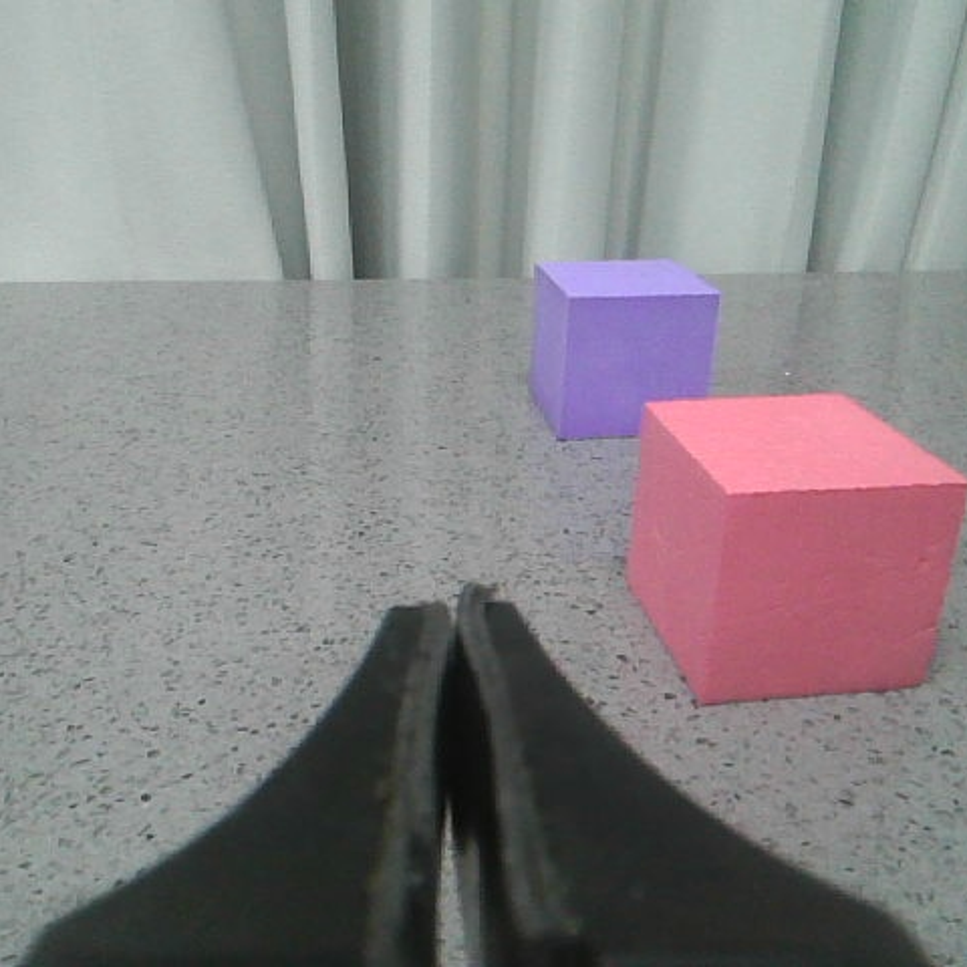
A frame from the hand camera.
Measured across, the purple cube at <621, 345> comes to 7.8 cm.
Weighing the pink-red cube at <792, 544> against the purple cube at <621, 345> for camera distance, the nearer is the pink-red cube.
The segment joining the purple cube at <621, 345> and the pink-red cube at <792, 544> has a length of 16.6 cm.
